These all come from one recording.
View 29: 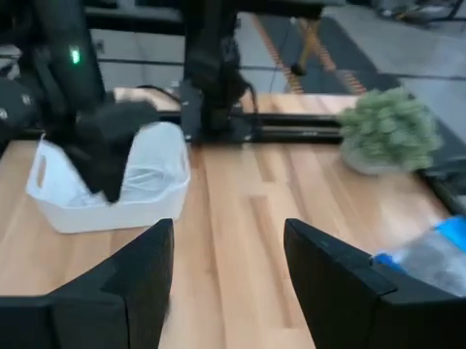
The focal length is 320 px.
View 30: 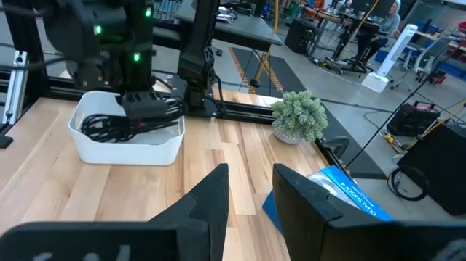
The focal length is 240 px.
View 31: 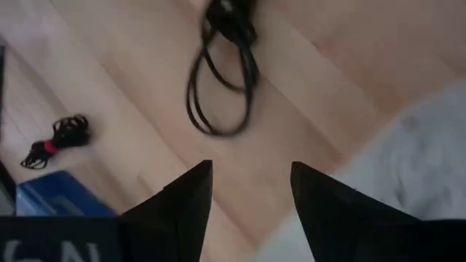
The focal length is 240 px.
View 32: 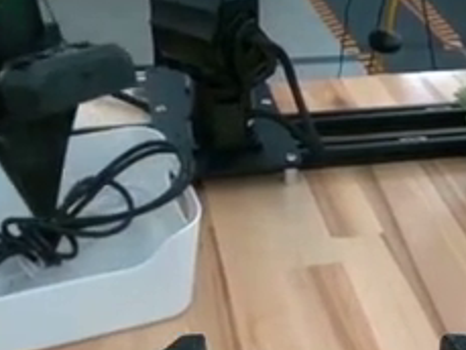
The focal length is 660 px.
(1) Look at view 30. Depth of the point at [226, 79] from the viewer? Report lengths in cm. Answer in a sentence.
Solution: From where the picture was taken, the point at [226, 79] is about 291.1 cm away.
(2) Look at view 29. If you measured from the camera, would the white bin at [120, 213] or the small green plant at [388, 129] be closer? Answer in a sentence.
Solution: The nearer to the camera, of the white bin at [120, 213] and the small green plant at [388, 129], is the white bin.
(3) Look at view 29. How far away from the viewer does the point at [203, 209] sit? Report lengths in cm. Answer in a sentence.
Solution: The point at [203, 209] appears at a camera distance of 46.9 cm.
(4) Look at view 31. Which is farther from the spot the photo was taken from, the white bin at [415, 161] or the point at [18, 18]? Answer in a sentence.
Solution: Out of the white bin at [415, 161] and the point at [18, 18], the one further from the camera is the point at [18, 18].
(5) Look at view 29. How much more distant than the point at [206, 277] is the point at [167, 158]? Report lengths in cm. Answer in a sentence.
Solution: From the viewpoint, the point at [167, 158] is farther than the point at [206, 277] by approximately 8.0 cm.
